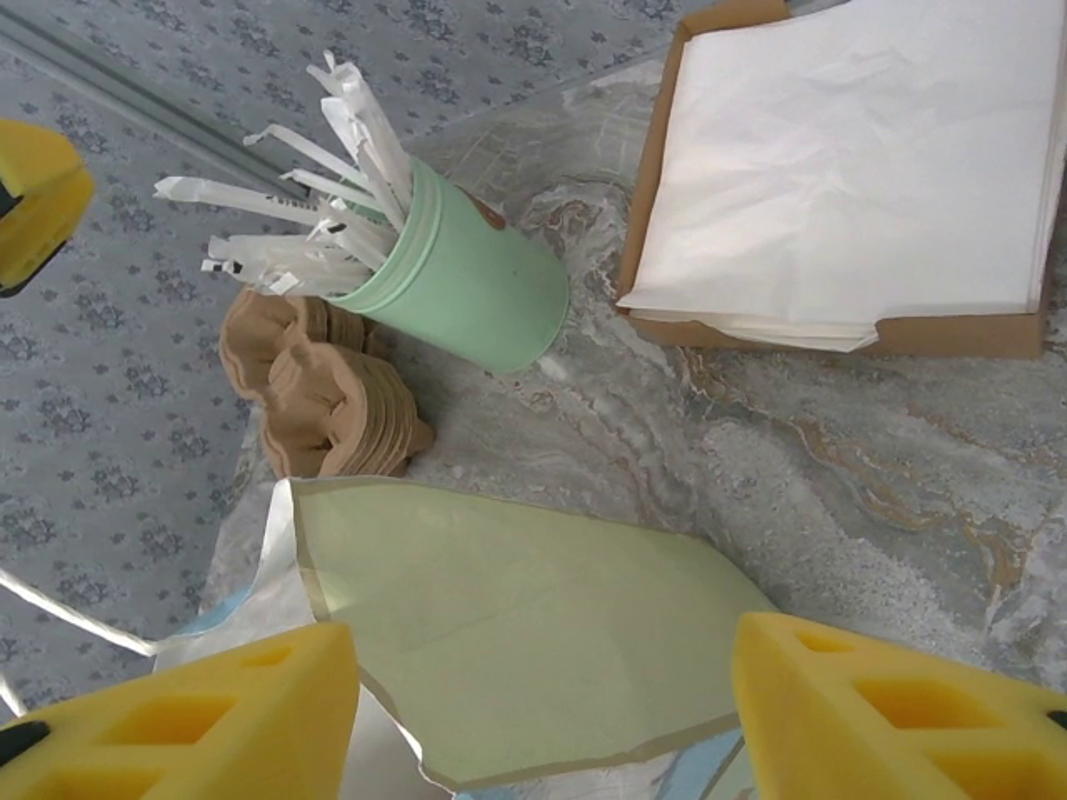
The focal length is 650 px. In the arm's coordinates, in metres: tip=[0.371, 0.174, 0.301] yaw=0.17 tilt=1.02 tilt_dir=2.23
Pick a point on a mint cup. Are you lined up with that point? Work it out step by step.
Mint cup: at (464, 284)
Going straight down, the gripper lands at: (916, 664)
Error right in the image ≈ -0.190 m
Error up in the image ≈ 0.233 m
Image right, in the arm's axes = (cos(yaw), sin(yaw)) = (cos(0.17), sin(0.17)) = (0.986, 0.169)
Image up, in the arm's axes = (-sin(yaw), cos(yaw)) = (-0.169, 0.986)
Move = error right · image right + error up · image up = -0.190 · (0.986, 0.169) + 0.233 · (-0.169, 0.986) = (-0.227, 0.198) m
Target = tip + move = (0.371, 0.174) + (-0.227, 0.198) = (0.144, 0.372) m
Length of the move = √((-0.227)² + 0.198²) = 0.301 m
Lined up (within 0.02 m)? 0.301 ≥ 0.02, so no
